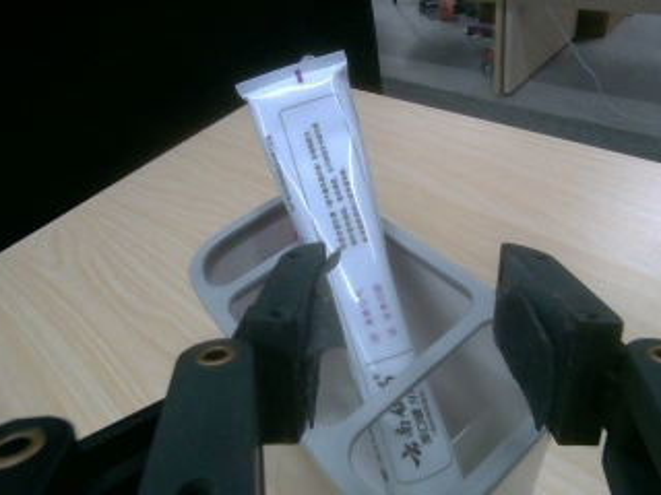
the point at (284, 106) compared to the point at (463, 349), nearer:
the point at (463, 349)
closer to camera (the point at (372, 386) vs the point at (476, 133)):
the point at (372, 386)
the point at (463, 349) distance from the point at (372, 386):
4 centimeters
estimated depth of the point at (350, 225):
17 centimeters
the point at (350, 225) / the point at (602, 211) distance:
24 centimeters
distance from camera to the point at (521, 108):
155 centimeters
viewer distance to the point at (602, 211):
31 centimeters
